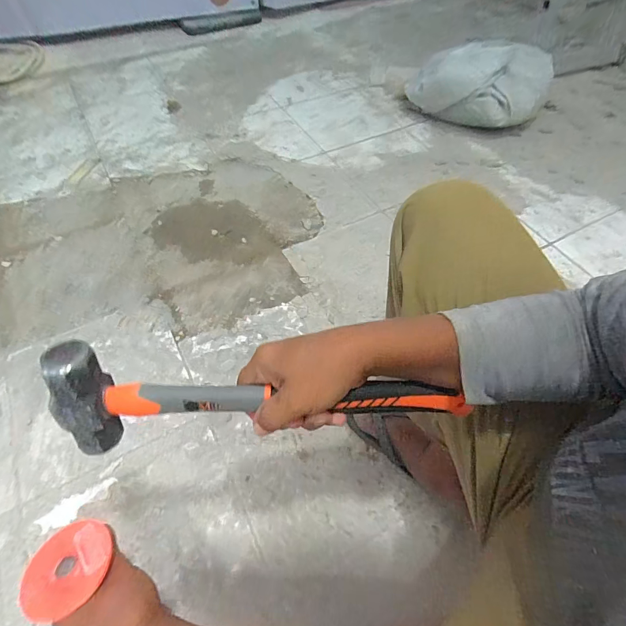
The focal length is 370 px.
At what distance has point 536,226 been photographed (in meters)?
0.988

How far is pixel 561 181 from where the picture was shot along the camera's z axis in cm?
112.6

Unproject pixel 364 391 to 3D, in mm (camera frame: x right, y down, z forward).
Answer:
(46, 69, 327)

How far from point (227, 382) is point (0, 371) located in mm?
425

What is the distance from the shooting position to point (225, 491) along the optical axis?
594 millimetres

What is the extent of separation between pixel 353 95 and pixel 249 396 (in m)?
1.387

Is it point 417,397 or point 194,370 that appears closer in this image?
point 417,397

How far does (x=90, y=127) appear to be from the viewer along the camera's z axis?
45.22 inches

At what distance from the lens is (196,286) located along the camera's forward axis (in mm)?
835

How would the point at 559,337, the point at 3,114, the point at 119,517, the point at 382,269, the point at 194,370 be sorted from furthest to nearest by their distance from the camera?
the point at 3,114 → the point at 382,269 → the point at 194,370 → the point at 119,517 → the point at 559,337

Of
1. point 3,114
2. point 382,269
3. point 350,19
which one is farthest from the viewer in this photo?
point 350,19

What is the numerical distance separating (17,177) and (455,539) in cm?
132.6

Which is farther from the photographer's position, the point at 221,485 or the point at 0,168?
the point at 0,168

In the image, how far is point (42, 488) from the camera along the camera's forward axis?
0.596 m

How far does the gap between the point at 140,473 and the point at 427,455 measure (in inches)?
18.32

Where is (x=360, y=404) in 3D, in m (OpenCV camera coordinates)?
(0.042, 0.081, 0.326)

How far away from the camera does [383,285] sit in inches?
32.51

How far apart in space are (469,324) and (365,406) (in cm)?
11.2

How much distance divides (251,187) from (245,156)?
0.160m

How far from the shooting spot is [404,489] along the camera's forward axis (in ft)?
1.967

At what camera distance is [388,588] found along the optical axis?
524 millimetres

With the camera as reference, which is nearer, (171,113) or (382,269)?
(382,269)

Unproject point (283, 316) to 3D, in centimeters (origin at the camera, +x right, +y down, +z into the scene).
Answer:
(-6.2, 0.8, 78.1)
